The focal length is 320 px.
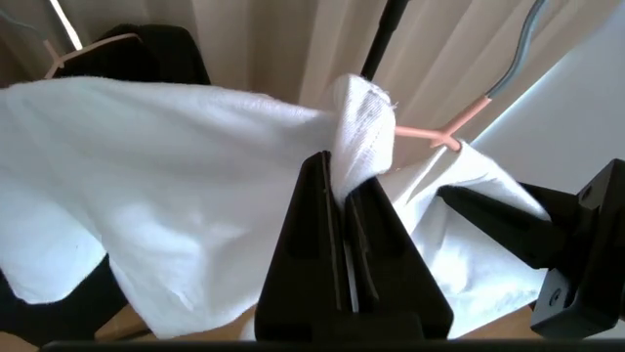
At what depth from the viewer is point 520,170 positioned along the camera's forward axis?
1.144m
